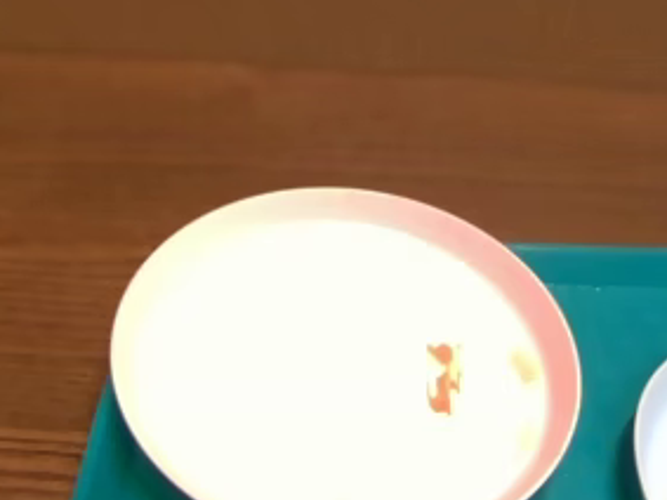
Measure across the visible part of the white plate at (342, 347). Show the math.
Physical size ≈ 18.2 cm
Edge pixels: (114, 370), (578, 370)
Size in pixels = 578 − 114 = 464 px
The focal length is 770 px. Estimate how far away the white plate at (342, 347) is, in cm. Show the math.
Depth = focal length × physical size / size in pixels = 770 × 18.2 / 464 = 30.2 cm
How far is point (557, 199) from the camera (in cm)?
46.3
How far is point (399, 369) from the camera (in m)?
0.322
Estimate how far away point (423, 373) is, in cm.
32.1
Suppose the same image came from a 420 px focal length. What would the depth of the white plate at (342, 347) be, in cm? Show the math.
Depth = focal length × physical size / size in pixels = 420 × 18.2 / 464 = 16.5 cm
